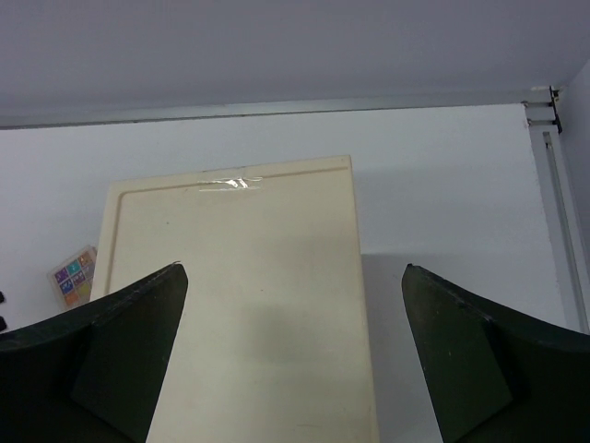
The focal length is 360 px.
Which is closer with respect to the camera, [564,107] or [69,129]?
[564,107]

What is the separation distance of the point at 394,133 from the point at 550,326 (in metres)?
0.453

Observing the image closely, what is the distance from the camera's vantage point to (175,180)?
246 mm

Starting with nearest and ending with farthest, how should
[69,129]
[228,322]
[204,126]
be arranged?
1. [228,322]
2. [204,126]
3. [69,129]

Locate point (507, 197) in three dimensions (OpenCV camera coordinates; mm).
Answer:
(267, -28, 445)

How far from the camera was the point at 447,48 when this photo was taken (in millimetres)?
435

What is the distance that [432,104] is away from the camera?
1.677 ft

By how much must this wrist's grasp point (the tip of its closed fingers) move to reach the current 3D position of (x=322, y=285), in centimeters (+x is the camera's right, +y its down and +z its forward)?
(1.7, 1.6, 5.6)

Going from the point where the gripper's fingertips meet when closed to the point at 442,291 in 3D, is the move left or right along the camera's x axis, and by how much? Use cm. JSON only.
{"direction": "right", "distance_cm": 4.5}

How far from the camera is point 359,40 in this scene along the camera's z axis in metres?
0.431

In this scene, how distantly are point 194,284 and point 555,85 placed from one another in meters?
0.534

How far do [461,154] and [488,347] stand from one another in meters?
0.448

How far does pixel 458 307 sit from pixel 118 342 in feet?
0.295

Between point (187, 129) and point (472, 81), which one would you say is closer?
point (472, 81)

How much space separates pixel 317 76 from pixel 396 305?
32.0 centimetres

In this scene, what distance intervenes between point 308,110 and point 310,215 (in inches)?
14.20

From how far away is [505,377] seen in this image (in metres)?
0.074

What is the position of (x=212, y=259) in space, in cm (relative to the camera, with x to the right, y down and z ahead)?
(-4.9, 2.4, 22.3)

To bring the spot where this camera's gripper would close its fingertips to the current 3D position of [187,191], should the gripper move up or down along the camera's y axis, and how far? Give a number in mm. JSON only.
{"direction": "up", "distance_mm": 40}

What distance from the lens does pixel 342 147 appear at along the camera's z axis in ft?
1.665

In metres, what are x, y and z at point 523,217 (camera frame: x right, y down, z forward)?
(0.279, -0.003, 0.434)

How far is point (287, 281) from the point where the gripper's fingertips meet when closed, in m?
0.063

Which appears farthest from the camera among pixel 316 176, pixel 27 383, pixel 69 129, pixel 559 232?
pixel 69 129

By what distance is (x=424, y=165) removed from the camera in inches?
18.81

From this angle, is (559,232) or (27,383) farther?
(559,232)

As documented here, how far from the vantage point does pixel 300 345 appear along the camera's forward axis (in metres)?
0.196

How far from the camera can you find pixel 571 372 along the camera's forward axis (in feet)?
0.187
